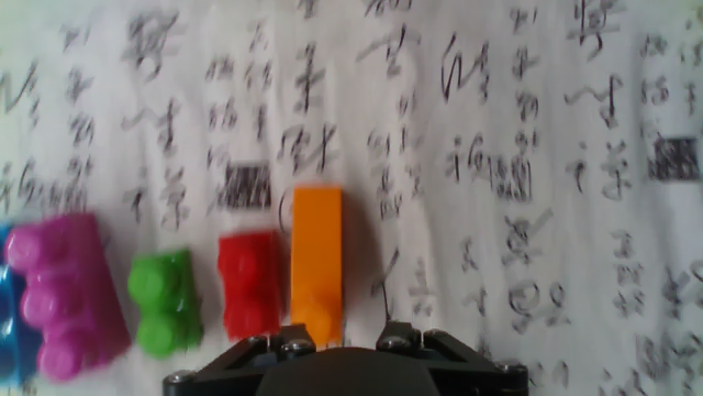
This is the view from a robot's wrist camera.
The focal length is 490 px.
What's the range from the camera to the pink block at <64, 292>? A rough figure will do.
about 0.29 metres
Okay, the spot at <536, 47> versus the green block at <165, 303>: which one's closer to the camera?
the green block at <165, 303>
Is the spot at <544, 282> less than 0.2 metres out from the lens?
no
